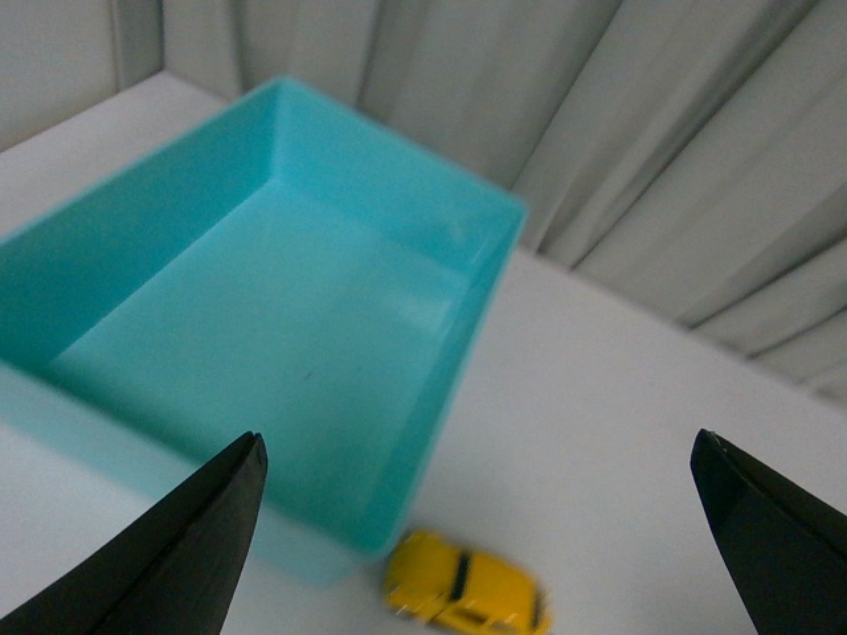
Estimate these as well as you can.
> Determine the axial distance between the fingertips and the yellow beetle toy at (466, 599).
3.7 in ahead.
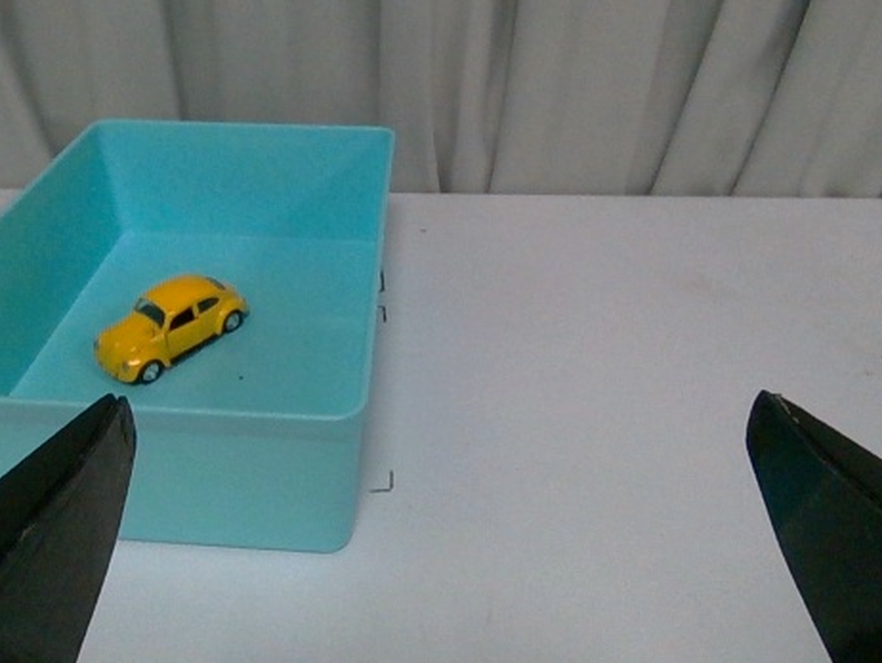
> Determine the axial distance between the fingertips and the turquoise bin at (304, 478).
6.5 in ahead.
